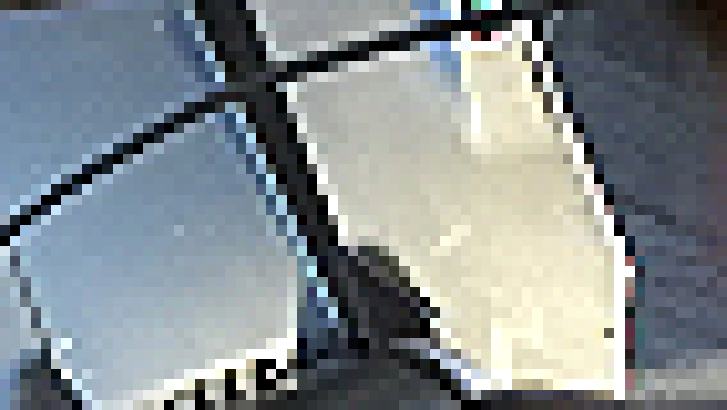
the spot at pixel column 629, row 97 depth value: 1.20 m.
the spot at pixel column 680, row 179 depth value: 1.23 m.
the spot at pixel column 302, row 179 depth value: 0.56 m.
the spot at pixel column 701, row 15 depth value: 1.33 m.
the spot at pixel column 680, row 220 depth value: 1.21 m.
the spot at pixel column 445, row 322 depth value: 0.58 m.
